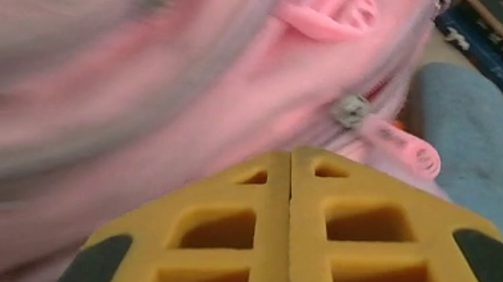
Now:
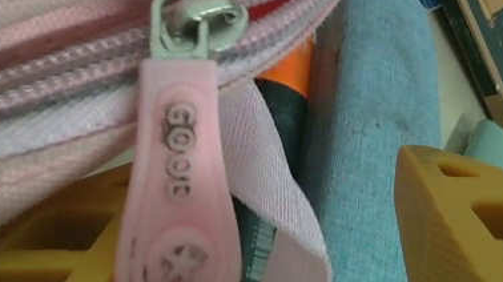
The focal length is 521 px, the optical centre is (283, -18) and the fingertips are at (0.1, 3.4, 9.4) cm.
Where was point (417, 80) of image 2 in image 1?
[492, 141]
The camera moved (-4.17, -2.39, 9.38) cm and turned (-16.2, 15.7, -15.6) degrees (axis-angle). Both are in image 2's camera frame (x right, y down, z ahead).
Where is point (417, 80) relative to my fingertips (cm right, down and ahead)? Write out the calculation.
Same point in image 1: (492, 141)
Lens distortion: small
With the camera's turn undone = (492, 141) rotated by (16.2, -15.7, 15.6) degrees = (308, 12)
Parallax in x = 308 − 417 = -109 px
Pixels from centre = 308 − 283 = 25 px
Depth = (focal length × move right − pixels from centre × move ahead) ÷ parallax = (521 × (-4.17) − 25 × 9.38) ÷ (-109) = (-2172.57 − 234.5) ÷ (-109) = -2407.07 ÷ (-109) = 22.1 cm
Right of the camera = (x − centre x) × depth ÷ focal length = (417 − 283) × 22.1 ÷ 521 = 5.7 cm
Down from the camera = (y − centre y) × depth ÷ focal length = (80 − (-18)) × 22.1 ÷ 521 = 4.2 cm
From the fingertips = (right, down, depth) − fingertips = (5.7, 4.2, 22.1) − (0.1, 3.4, 9.4) = (5.6, 0.8, 12.7) cm
Between the fingers? no
